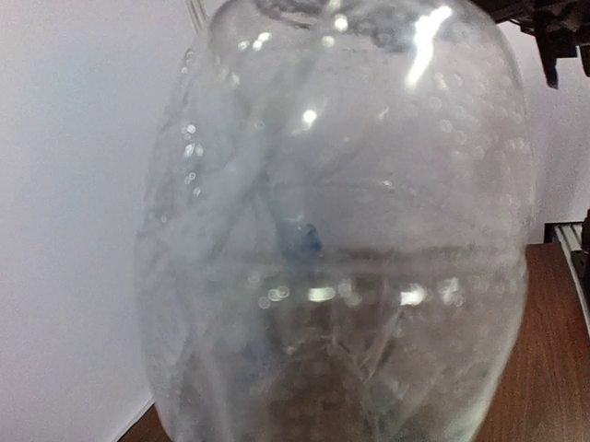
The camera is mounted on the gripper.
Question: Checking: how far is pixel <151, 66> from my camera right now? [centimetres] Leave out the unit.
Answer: 56.8

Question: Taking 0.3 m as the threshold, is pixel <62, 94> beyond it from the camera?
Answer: yes

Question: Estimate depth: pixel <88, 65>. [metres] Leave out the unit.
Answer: 0.443

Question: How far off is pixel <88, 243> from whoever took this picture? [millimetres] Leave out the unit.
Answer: 457

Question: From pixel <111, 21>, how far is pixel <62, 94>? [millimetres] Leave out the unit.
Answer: 209

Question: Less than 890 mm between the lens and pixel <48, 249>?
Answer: yes

